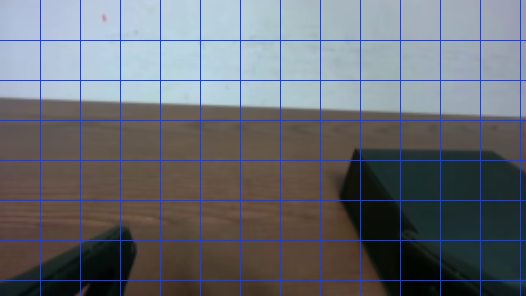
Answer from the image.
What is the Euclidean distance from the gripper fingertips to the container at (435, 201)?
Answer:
9.1 inches
